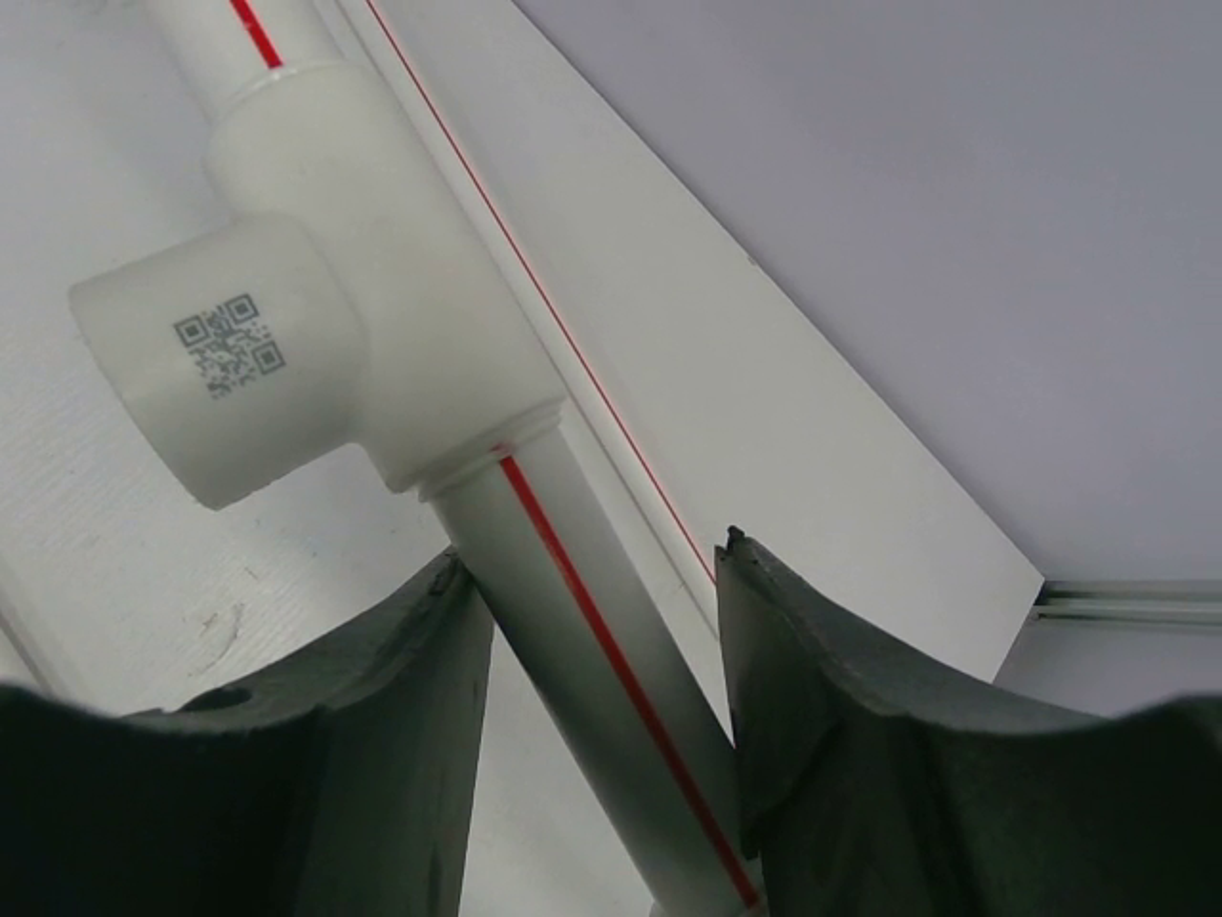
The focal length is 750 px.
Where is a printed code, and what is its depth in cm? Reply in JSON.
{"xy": [231, 346], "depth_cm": 9.8}
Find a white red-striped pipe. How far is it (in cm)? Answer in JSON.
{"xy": [573, 612], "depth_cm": 11.8}
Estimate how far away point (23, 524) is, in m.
0.410
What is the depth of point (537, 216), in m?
0.554
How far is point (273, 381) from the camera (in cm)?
10.2
